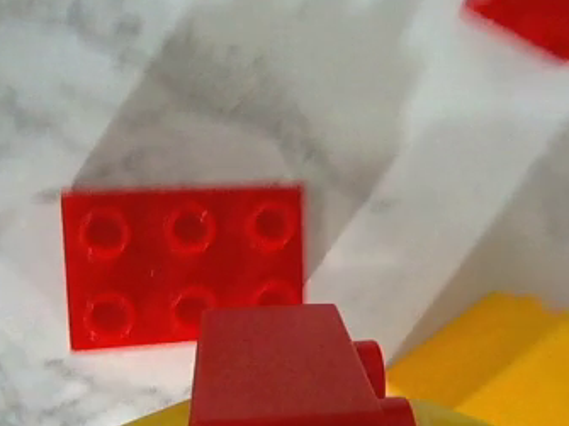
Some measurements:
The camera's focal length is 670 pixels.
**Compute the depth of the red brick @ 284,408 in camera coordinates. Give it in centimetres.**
about 7.0 centimetres

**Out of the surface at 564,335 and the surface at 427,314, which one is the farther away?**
the surface at 427,314

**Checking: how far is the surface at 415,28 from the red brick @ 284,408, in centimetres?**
about 11.5 centimetres

